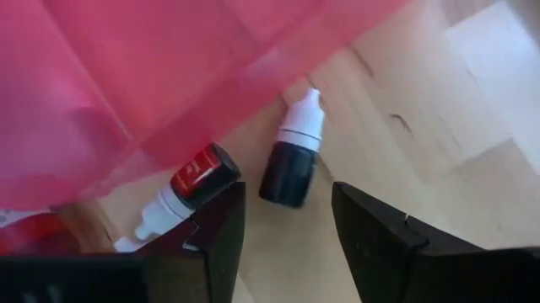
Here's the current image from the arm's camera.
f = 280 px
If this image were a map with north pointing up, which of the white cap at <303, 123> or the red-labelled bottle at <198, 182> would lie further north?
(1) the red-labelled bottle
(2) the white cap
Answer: 2
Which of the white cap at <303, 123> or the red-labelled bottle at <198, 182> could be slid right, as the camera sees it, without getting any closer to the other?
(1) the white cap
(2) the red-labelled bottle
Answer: 1
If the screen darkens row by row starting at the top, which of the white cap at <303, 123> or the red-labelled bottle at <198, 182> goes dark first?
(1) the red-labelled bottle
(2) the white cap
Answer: 2
